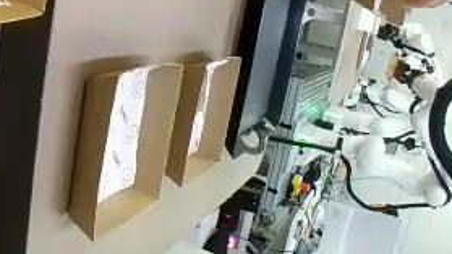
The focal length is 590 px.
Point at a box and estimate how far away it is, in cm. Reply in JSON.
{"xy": [93, 214], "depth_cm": 46.4}
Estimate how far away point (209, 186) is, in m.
0.856
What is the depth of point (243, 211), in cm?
275.8
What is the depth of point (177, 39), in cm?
60.0
